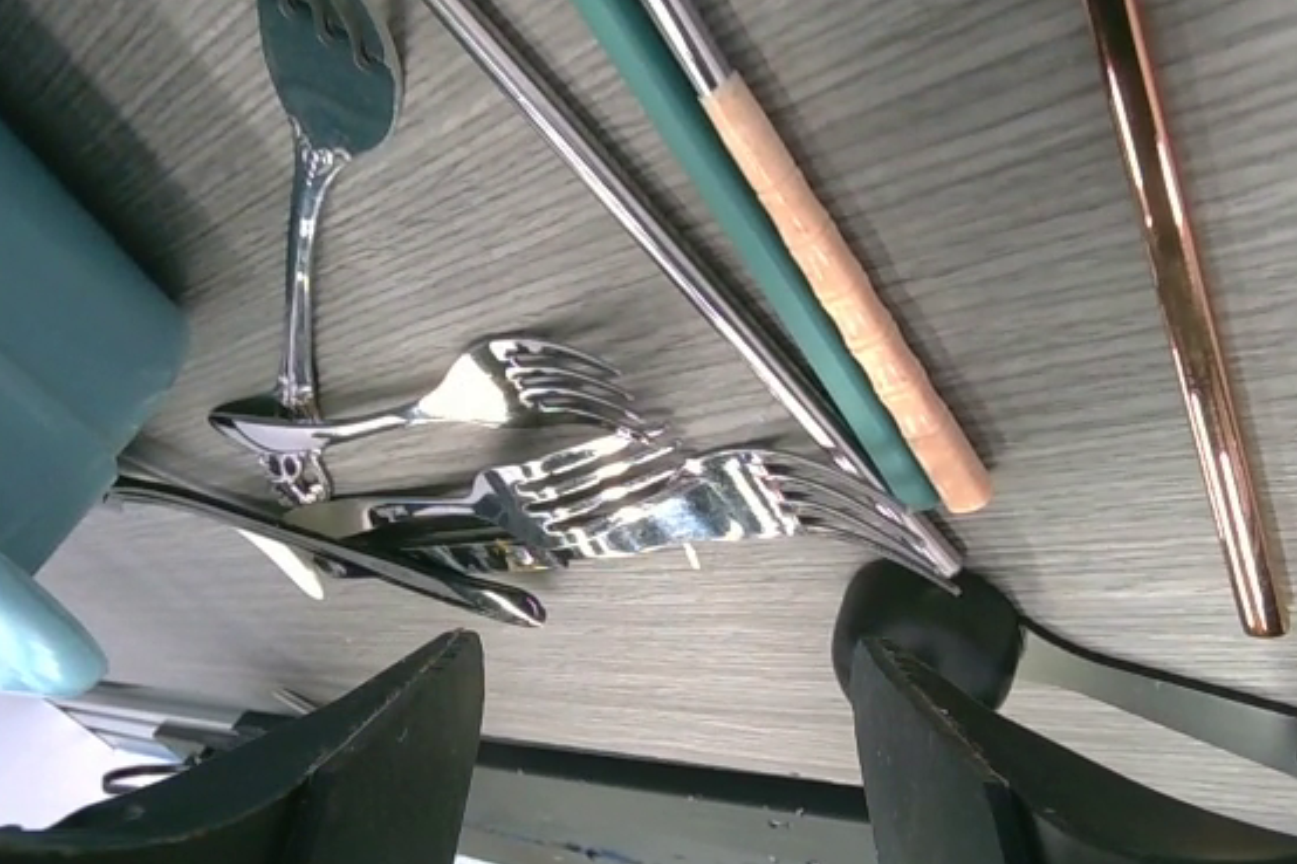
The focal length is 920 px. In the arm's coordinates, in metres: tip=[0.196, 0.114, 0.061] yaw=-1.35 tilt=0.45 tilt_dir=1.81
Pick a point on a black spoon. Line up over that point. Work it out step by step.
Black spoon: pixel (975, 640)
Where the gripper would land: (772, 465)
Offset right in the picture: about 0.046 m
Offset up in the picture: about -0.020 m
Picture right, in the arm's axes = (cos(yaw), sin(yaw)) = (cos(-1.35), sin(-1.35)) = (0.219, -0.976)
Picture up, in the arm's axes = (-sin(yaw), cos(yaw)) = (0.976, 0.219)
Move = offset right * picture right + offset up * picture up = 0.046 * (0.219, -0.976) + (-0.020) * (0.976, 0.219) = (-0.009, -0.049) m
New position = tip + move = (0.196, 0.114) + (-0.009, -0.049) = (0.187, 0.065) m
Length of the move = sqrt((-0.009)^2 + (-0.049)^2) = 0.050 m
Lined up before moving (within 0.02 m)? 0.050 >= 0.02, so no
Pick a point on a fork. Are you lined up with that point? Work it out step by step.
Fork: pixel (506, 382)
Where the gripper would land: (772, 465)
Offset right in the picture: about -0.060 m
Offset up in the picture: about -0.001 m
Picture right, in the arm's axes = (cos(yaw), sin(yaw)) = (cos(-1.35), sin(-1.35)) = (0.219, -0.976)
Picture up, in the arm's axes = (-sin(yaw), cos(yaw)) = (0.976, 0.219)
Move = offset right * picture right + offset up * picture up = -0.060 * (0.219, -0.976) + (-0.001) * (0.976, 0.219) = (-0.014, 0.058) m
New position = tip + move = (0.196, 0.114) + (-0.014, 0.058) = (0.182, 0.172) m
Length of the move = sqrt((-0.014)^2 + 0.058^2) = 0.060 m
Lined up (within 0.02 m)? 0.060 >= 0.02, so no
